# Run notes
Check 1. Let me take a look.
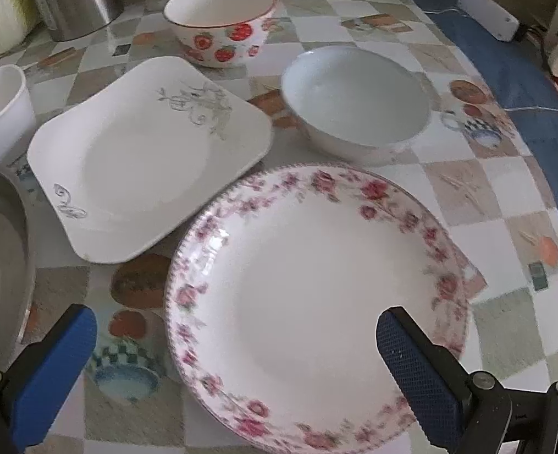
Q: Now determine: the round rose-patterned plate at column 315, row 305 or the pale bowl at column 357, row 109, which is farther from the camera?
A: The pale bowl
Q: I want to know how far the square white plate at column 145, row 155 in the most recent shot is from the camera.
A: Approximately 254 millimetres
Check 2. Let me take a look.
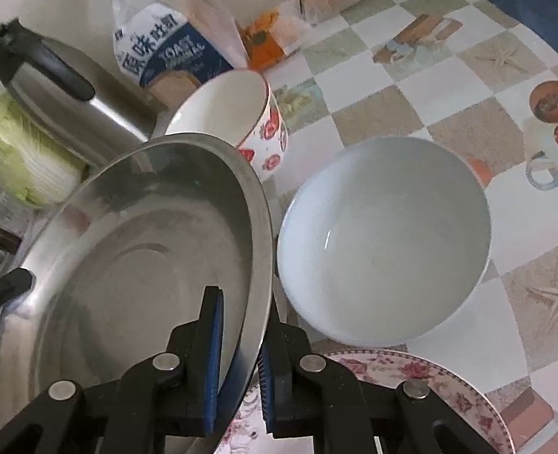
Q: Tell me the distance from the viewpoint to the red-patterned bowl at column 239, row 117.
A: Approximately 315 millimetres
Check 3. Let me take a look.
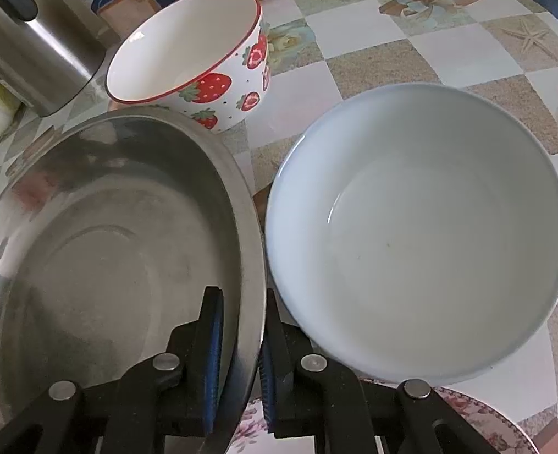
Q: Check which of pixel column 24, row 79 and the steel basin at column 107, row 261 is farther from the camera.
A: Pixel column 24, row 79
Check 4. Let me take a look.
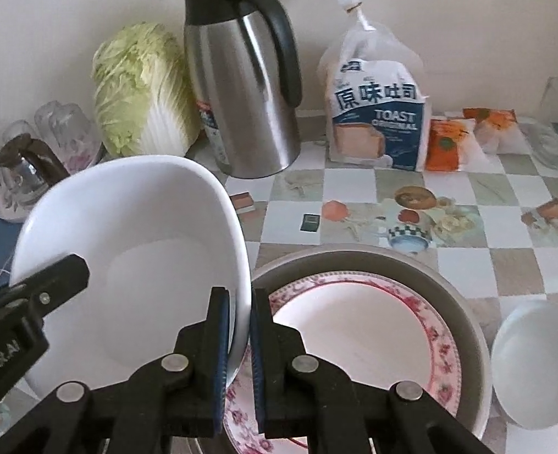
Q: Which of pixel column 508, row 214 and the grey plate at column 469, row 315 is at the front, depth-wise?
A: The grey plate at column 469, row 315
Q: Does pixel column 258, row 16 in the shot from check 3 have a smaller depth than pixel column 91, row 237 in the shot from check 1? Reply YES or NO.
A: YES
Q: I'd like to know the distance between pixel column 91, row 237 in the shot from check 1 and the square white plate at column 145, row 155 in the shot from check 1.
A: Approximately 88 millimetres
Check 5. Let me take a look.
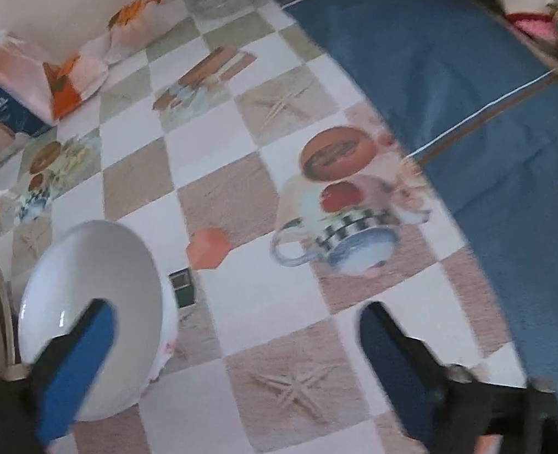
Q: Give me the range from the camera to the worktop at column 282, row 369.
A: Approximately 173 millimetres
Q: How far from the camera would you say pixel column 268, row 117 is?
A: Approximately 242 millimetres
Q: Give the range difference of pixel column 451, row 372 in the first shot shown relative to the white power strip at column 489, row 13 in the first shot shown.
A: Approximately -319 millimetres
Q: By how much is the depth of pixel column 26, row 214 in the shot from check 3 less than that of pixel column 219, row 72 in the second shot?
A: 171 millimetres
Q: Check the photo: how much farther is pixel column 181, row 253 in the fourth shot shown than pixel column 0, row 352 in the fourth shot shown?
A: Approximately 101 millimetres
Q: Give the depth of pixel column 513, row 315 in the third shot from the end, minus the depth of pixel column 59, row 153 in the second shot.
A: -346 millimetres
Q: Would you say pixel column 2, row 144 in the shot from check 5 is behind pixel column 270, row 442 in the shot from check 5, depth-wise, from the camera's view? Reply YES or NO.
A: YES
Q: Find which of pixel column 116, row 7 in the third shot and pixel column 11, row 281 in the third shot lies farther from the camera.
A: Pixel column 116, row 7 in the third shot
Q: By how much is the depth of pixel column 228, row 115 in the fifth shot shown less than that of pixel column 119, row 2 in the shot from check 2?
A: 47 millimetres
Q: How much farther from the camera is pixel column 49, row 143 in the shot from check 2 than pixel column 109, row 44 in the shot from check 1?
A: 79 millimetres
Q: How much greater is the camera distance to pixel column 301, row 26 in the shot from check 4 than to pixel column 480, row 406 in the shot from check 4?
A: Approximately 240 millimetres
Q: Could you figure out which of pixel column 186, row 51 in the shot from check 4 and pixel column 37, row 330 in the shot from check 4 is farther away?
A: Pixel column 186, row 51 in the shot from check 4
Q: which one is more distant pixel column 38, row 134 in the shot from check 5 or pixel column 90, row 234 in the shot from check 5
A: Pixel column 38, row 134 in the shot from check 5
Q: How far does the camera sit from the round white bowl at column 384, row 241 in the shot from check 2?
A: Approximately 196 millimetres
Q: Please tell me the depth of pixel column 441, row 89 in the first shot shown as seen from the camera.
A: Approximately 317 millimetres
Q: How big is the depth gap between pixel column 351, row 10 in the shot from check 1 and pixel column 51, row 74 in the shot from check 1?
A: Approximately 72 millimetres
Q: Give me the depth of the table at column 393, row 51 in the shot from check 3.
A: Approximately 206 millimetres
